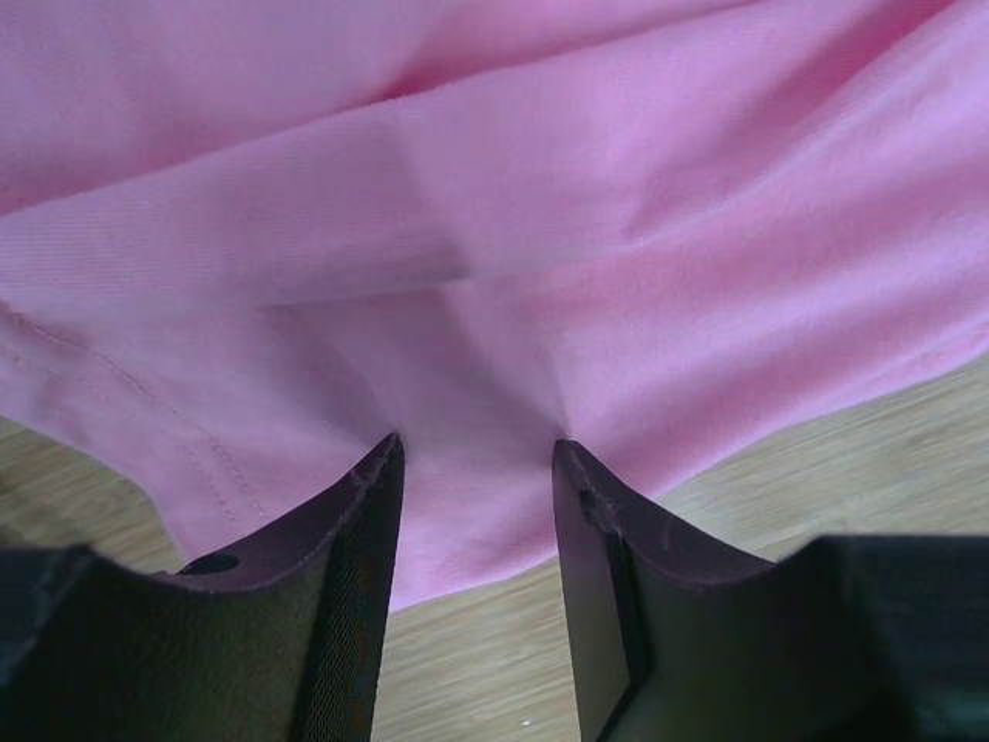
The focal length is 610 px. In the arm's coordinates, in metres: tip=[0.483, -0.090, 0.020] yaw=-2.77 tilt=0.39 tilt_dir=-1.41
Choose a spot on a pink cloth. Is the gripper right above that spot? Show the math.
Pink cloth: at (660, 232)
Going straight down, the gripper lands at: (481, 442)
Offset right in the image ≈ 0.038 m
Offset up in the image ≈ 0.053 m
Image right, in the arm's axes = (cos(yaw), sin(yaw)) = (cos(-2.77), sin(-2.77)) = (-0.932, -0.363)
Image up, in the arm's axes = (-sin(yaw), cos(yaw)) = (0.363, -0.932)
Move = offset right × image right + offset up × image up = 0.038 × (-0.932, -0.363) + 0.053 × (0.363, -0.932) = (-0.016, -0.063) m
Target = tip + move = (0.483, -0.090) + (-0.016, -0.063) = (0.467, -0.153) m
Distance to move = √((-0.016)² + (-0.063)²) = 0.065 m
Lined up (within 0.02 m)? 0.065 ≥ 0.02, so no
